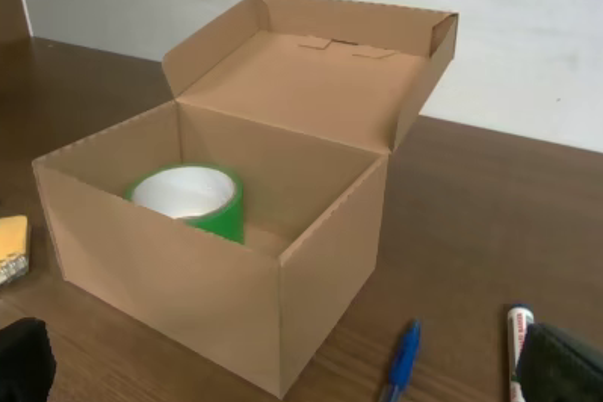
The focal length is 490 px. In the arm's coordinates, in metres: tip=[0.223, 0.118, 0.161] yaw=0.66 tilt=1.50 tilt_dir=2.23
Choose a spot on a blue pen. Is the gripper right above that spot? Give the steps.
Blue pen: at (401, 369)
Going straight down, the gripper lands: below the image
Gap right in the image ≈ 0.066 m
Gap up in the image ≈ 0.129 m
Image right, in the arm's axes = (cos(yaw), sin(yaw)) = (cos(0.66), sin(0.66)) = (0.790, 0.613)
Image up, in the arm's axes = (-sin(yaw), cos(yaw)) = (-0.613, 0.790)
Move = gap right * image right + gap up * image up = 0.066 * (0.790, 0.613) + 0.129 * (-0.613, 0.790) = (-0.027, 0.142) m
Target = tip + move = (0.223, 0.118) + (-0.027, 0.142) = (0.196, 0.260) m
Distance to move = sqrt((-0.027)^2 + 0.142^2) = 0.145 m
Lined up (within 0.02 m)? 0.145 >= 0.02, so no
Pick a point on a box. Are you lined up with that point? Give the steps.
Box: at (303, 76)
Going straight down, the gripper lands: below the image
Gap right in the image ≈ 0.010 m
Gap up in the image ≈ 0.335 m
Image right, in the arm's axes = (cos(yaw), sin(yaw)) = (cos(0.66), sin(0.66)) = (0.790, 0.613)
Image up, in the arm's axes = (-sin(yaw), cos(yaw)) = (-0.613, 0.790)
Move = gap right * image right + gap up * image up = 0.010 * (0.790, 0.613) + 0.335 * (-0.613, 0.790) = (-0.197, 0.271) m
Target = tip + move = (0.223, 0.118) + (-0.197, 0.271) = (0.026, 0.389) m
Distance to move = sqrt((-0.197)^2 + 0.271^2) = 0.335 m
Lined up (within 0.02 m)? 0.335 >= 0.02, so no
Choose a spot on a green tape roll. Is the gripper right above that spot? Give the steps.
Green tape roll: at (192, 192)
Going straight down, the gripper lands: below the image
Gap right in the image ≈ -0.077 m
Gap up in the image ≈ 0.258 m
Image right, in the arm's axes = (cos(yaw), sin(yaw)) = (cos(0.66), sin(0.66)) = (0.790, 0.613)
Image up, in the arm's axes = (-sin(yaw), cos(yaw)) = (-0.613, 0.790)
Move = gap right * image right + gap up * image up = -0.077 * (0.790, 0.613) + 0.258 * (-0.613, 0.790) = (-0.219, 0.157) m
Target = tip + move = (0.223, 0.118) + (-0.219, 0.157) = (0.004, 0.275) m
Distance to move = sqrt((-0.219)^2 + 0.157^2) = 0.269 m
Lined up (within 0.02 m)? 0.269 >= 0.02, so no
